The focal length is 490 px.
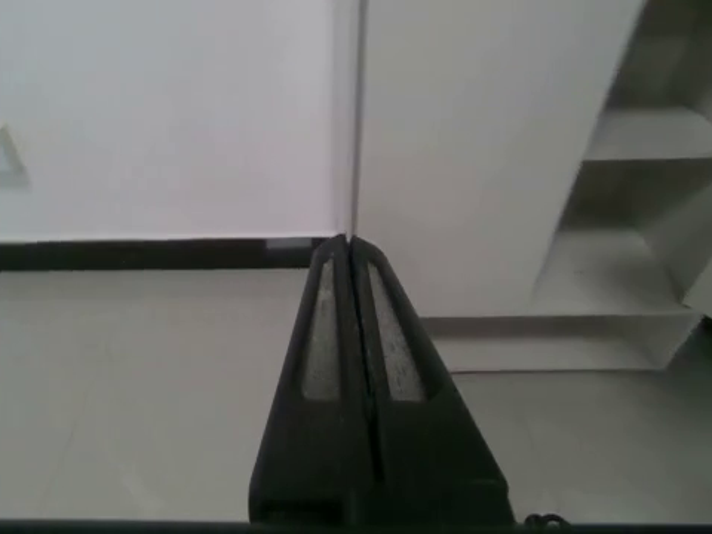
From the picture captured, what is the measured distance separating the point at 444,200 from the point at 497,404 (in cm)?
32.4

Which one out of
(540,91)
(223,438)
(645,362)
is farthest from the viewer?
(645,362)

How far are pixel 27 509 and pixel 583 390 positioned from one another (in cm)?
72.7

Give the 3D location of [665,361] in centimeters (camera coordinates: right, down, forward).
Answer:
(42.5, 13.1, 70.0)

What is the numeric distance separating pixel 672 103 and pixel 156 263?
76.1cm

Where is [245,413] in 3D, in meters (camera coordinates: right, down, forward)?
(-0.147, 0.192, 0.615)

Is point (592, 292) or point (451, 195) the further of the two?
point (592, 292)

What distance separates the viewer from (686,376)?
719 mm

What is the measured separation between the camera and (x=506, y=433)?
634 mm

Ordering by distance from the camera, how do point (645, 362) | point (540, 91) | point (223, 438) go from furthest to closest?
1. point (645, 362)
2. point (223, 438)
3. point (540, 91)

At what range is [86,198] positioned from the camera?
0.692 meters

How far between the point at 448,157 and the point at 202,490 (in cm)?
46.0

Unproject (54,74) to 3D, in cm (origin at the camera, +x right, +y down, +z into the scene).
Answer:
(-39.3, -25.1, 58.3)

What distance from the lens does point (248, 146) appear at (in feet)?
2.194

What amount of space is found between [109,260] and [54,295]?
0.338 feet

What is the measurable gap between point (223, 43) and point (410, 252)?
35.1cm

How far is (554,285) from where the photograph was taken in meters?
0.646

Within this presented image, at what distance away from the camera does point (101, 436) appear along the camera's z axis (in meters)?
0.579

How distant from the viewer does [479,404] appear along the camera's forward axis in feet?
2.164

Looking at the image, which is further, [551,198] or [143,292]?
[143,292]

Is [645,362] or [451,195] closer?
[451,195]

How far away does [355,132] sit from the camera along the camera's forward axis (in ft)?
1.405

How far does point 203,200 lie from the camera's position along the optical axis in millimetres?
714
